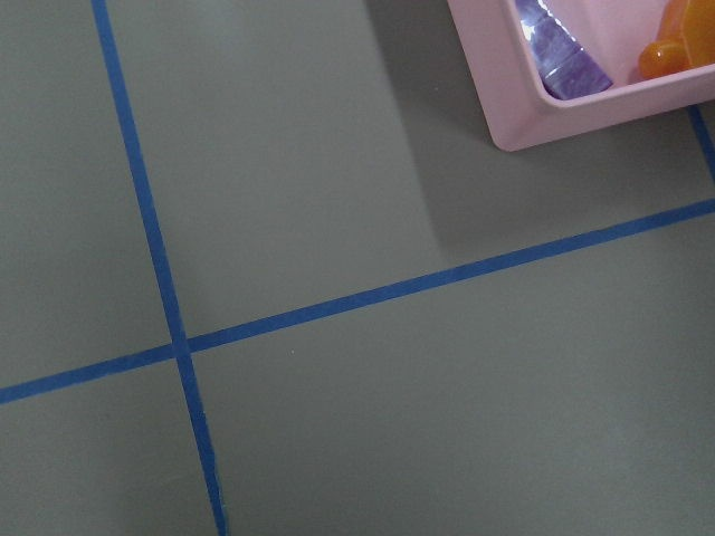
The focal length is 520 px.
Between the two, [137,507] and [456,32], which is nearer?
[137,507]

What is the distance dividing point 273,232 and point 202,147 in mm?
78

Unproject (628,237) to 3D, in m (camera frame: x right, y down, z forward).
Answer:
(0.192, -0.024, 0.369)

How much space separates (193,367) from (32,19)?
0.28m

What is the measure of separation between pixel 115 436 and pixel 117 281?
102 mm

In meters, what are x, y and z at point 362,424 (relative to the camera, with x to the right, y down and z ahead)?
(0.003, 0.103, 0.349)

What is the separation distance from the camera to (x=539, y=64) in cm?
34.7

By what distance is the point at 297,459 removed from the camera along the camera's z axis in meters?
0.34

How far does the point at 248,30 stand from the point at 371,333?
9.23 inches

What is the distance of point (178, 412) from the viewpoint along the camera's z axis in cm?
34.5

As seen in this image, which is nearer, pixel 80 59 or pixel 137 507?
pixel 137 507

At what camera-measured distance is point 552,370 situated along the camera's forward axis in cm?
35.7

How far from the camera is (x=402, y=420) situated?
350 mm

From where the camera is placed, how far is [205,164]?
36.4cm

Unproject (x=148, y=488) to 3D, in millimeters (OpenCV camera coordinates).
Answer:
(-138, 143, 340)

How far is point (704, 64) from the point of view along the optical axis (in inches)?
13.78

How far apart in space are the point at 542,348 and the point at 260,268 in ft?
0.66

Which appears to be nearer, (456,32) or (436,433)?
(436,433)

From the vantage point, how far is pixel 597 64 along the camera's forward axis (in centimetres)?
34.7

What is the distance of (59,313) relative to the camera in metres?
0.35

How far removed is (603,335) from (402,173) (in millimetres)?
180
